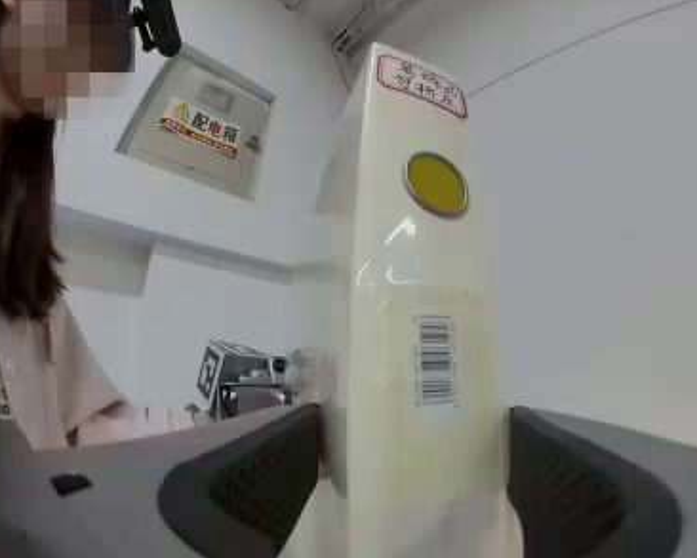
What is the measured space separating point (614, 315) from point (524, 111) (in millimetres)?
676

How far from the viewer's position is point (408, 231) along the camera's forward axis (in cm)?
8.5

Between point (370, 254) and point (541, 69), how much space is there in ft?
3.605

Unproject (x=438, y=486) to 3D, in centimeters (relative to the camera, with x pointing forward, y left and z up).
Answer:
(7.2, -2.4, -6.2)

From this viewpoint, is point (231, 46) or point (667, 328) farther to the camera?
point (231, 46)

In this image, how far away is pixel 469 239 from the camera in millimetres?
88

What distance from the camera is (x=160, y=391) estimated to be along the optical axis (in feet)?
2.216

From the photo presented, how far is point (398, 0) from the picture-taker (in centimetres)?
103.2

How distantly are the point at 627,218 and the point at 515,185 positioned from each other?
12.93 inches

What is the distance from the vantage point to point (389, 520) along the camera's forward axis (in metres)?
0.068

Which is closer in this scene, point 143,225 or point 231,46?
point 143,225

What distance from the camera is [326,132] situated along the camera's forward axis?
3.740 feet

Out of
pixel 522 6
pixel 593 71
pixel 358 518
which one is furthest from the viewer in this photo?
pixel 522 6

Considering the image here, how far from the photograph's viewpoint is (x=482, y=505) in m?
0.072

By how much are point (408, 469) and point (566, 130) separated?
95.0 centimetres

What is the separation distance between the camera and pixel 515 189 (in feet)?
2.359

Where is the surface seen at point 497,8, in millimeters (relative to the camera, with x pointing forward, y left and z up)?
(800, -570, 1141)

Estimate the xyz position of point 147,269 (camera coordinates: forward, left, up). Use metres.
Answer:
(0.733, 0.545, 0.018)

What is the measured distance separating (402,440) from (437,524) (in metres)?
0.031

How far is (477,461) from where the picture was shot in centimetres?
7.5

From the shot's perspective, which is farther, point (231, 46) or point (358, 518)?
point (231, 46)

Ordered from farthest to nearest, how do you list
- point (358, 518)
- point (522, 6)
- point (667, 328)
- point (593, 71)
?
1. point (522, 6)
2. point (593, 71)
3. point (667, 328)
4. point (358, 518)

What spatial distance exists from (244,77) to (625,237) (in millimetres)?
1318
